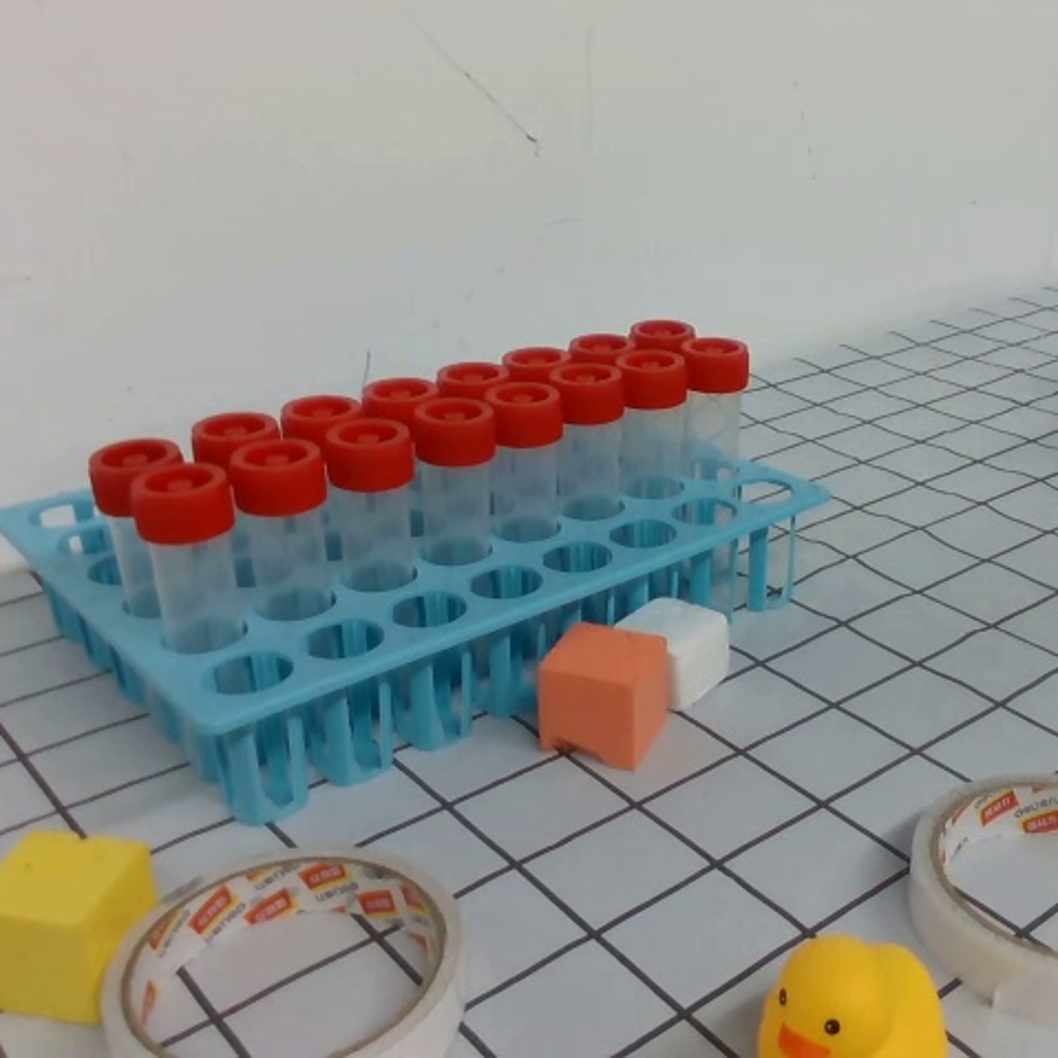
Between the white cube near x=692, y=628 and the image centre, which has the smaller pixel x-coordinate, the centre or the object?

the centre

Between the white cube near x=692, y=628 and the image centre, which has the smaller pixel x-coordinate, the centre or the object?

the centre

